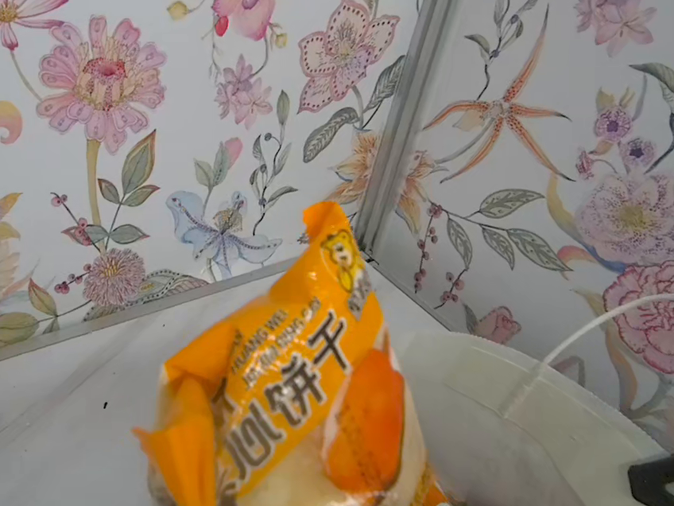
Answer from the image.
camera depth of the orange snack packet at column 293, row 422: 0.108 m
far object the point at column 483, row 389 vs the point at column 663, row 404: The point at column 663, row 404
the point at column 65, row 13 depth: 0.477 m
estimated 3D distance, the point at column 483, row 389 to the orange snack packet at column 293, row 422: 0.300 m
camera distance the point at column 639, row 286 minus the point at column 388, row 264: -0.268 m
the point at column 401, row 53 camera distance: 0.839 m
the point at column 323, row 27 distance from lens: 0.714 m
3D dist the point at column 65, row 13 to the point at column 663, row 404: 0.789 m
